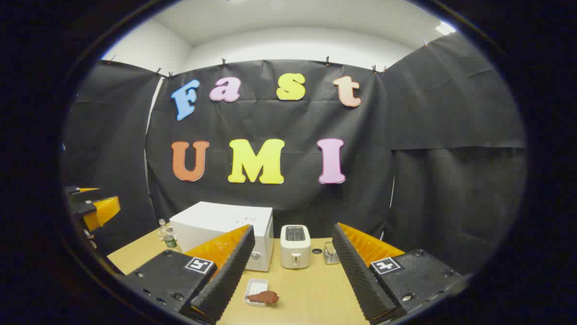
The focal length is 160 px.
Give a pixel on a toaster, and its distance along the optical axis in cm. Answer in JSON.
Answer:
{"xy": [295, 245], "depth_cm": 52.7}

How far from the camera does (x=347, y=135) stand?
91.7 centimetres

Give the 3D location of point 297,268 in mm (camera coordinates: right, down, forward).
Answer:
(38, 532, 537)

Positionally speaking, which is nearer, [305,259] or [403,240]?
[305,259]

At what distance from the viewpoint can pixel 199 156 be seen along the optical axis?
91.3 centimetres

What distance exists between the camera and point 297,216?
92.8cm

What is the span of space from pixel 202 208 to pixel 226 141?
1.668 feet

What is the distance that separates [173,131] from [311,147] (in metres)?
0.970

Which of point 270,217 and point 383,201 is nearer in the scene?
point 270,217

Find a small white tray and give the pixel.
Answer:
(255,285)

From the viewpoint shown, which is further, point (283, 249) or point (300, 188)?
point (300, 188)

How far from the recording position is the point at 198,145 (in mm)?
912

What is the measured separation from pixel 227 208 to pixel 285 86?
3.083 feet

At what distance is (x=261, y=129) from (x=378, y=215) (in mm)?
1043

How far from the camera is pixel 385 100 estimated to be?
0.896 m

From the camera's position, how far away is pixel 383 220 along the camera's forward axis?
35.11 inches

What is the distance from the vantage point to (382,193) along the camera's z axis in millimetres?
891

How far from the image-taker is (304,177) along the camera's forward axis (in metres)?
0.943

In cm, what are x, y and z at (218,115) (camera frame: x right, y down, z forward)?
(-48.8, -37.0, 96.1)
